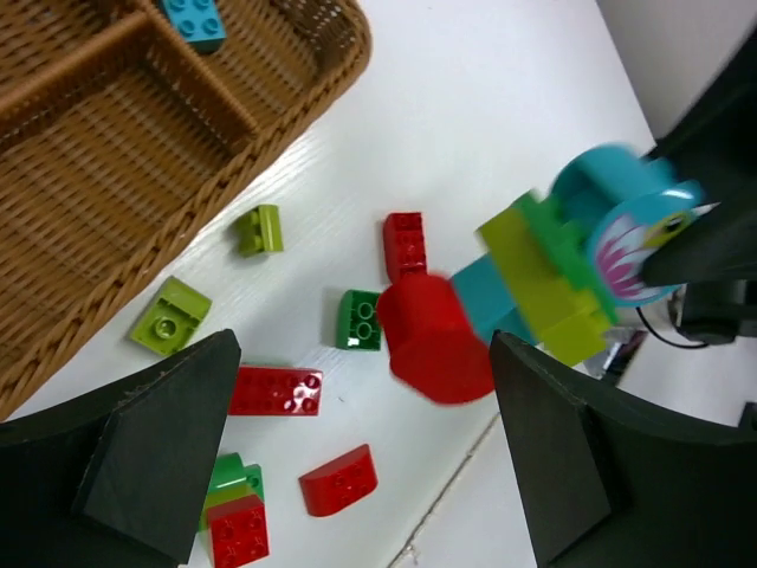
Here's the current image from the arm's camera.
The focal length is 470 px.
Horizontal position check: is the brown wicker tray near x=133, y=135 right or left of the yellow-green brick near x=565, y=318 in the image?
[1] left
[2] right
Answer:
[1] left
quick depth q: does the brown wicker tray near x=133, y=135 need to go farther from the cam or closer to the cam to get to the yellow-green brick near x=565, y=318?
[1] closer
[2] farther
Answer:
[1] closer
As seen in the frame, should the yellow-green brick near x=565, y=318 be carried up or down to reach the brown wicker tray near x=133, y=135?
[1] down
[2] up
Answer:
[2] up
